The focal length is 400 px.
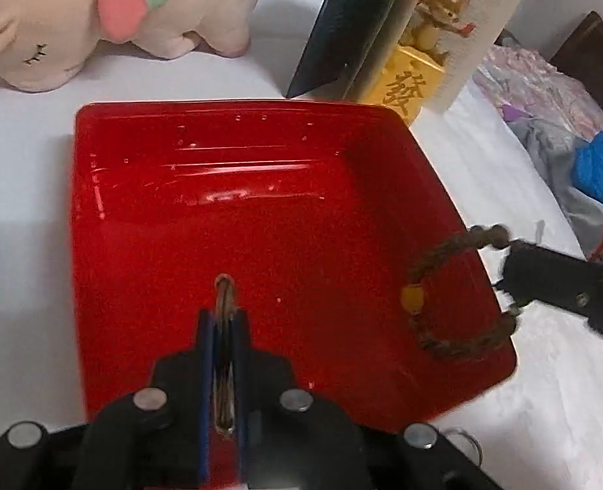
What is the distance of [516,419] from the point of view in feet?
0.950

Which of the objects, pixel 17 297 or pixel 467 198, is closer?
pixel 17 297

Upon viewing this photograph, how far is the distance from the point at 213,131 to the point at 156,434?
242mm

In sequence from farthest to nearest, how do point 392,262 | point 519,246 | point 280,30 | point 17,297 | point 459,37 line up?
1. point 280,30
2. point 459,37
3. point 392,262
4. point 17,297
5. point 519,246

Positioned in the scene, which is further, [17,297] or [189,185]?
[189,185]

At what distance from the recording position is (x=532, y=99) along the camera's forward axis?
1.593 m

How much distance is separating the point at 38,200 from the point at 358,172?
266 mm

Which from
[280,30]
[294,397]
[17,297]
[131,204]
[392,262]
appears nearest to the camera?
[294,397]

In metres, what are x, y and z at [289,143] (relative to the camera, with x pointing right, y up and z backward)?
(-0.009, 0.082, -0.319)

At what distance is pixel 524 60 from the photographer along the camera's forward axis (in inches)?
73.96

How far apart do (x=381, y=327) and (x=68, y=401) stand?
0.704ft

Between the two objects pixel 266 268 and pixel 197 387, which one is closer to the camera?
pixel 197 387

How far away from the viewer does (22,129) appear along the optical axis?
0.855ft

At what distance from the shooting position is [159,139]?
26.5 centimetres

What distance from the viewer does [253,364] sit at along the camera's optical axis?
94 millimetres

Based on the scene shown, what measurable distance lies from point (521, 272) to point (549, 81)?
233.5 centimetres

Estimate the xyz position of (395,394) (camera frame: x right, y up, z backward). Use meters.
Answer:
(0.070, -0.105, -0.266)

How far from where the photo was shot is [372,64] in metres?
0.335

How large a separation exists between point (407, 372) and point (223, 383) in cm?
20.0

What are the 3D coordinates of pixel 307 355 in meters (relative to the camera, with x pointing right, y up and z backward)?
(0.005, -0.072, -0.257)

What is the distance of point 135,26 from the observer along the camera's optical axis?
24.9 cm

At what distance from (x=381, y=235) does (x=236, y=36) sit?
0.801 feet

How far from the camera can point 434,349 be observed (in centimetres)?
19.0
